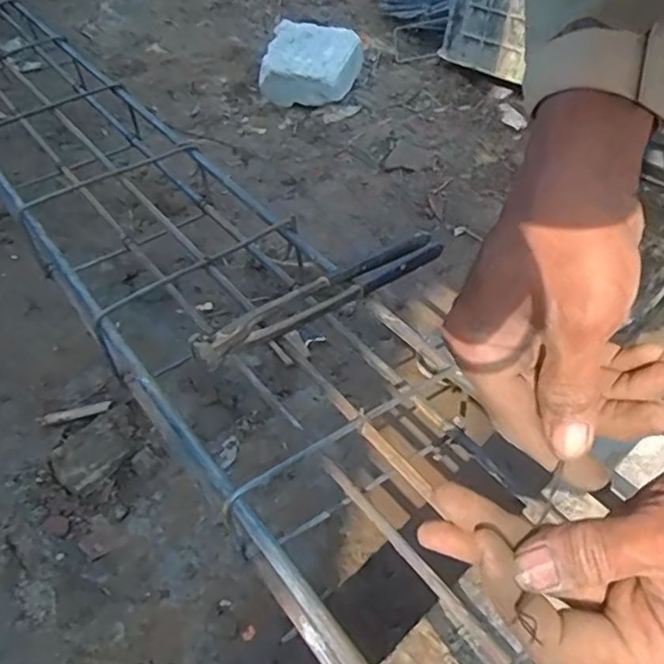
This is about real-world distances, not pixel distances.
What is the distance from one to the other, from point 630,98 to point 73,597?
2.073 ft

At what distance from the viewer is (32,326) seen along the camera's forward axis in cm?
87.0

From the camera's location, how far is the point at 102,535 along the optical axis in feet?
2.209

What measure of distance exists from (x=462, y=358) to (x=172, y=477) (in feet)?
1.704

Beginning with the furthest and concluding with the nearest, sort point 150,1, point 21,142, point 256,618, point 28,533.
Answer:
point 150,1, point 21,142, point 28,533, point 256,618

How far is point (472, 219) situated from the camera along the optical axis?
1.022m

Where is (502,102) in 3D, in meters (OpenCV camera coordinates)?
(0.360, -0.483, 1.273)

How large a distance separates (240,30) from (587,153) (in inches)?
60.42

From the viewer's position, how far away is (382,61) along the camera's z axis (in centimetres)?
146.4

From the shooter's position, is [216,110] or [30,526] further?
[216,110]

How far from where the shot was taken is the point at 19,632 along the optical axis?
0.595 meters

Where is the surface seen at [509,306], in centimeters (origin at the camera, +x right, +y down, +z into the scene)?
(7.3, -1.1, 25.5)

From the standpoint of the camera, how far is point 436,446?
497mm

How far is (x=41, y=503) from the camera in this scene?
696mm

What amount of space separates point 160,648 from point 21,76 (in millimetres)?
1346

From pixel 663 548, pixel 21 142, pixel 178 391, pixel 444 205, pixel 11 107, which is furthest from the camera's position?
pixel 11 107

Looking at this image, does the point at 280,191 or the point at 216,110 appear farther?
the point at 216,110

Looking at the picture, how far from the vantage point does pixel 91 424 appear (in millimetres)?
742

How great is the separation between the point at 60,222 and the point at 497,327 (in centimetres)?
93.0

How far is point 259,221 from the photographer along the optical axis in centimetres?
104.4

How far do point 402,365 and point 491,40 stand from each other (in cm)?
81.0

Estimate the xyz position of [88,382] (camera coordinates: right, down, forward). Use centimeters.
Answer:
(-31.3, 6.4, 79.2)

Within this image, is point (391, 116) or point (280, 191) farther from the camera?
point (391, 116)
